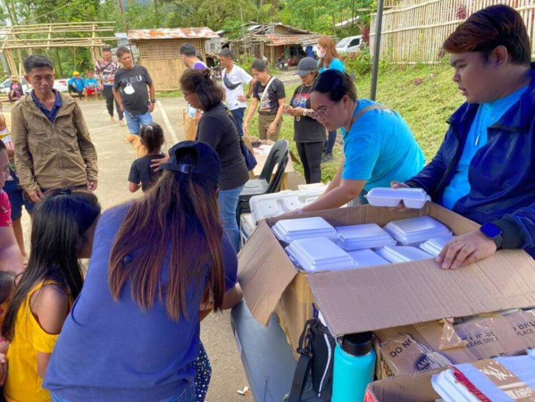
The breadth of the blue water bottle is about 0.1m.
